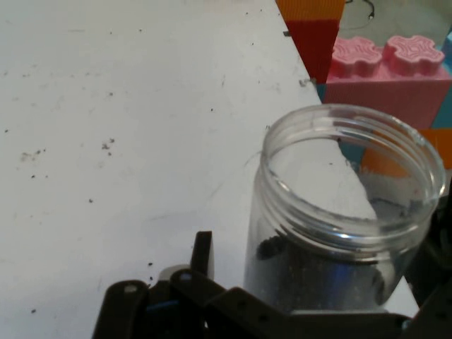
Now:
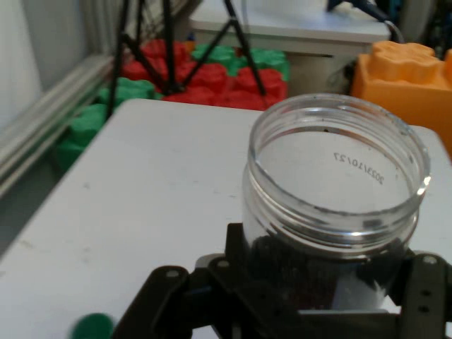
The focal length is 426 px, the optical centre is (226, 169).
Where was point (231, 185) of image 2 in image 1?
[25, 64]
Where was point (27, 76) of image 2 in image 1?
out of view
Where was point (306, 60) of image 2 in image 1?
out of view
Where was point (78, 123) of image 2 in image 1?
out of view
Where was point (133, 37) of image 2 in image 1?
out of view
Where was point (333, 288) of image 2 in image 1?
moved
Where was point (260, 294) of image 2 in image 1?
on the gripper
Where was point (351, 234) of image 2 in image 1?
moved
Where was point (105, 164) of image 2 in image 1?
out of view
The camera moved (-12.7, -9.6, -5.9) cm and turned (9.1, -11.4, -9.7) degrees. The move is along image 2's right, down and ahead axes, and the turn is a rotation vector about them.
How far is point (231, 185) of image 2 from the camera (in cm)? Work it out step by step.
Same point in image 1: (25, 64)
Lens distortion: small
Corrected for the turn = (25, 64) rotated by (-9.1, 11.4, 9.7) degrees = (138, 116)
Parallax in x = 138 - 231 = -93 px
Pixels from centre = 138 - 226 = -88 px
Depth = (focal length * move right - pixels from centre * move ahead) / parallax = (426 * (-12.7) - (-88) * (-5.9)) / (-93) = (-5410.2 - 519.2) / (-93) = -5929.4 / (-93) = 63.8 cm
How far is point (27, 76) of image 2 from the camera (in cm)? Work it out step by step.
Same point in image 1: out of view, so can't triangulate
Depth: about 87.9 cm
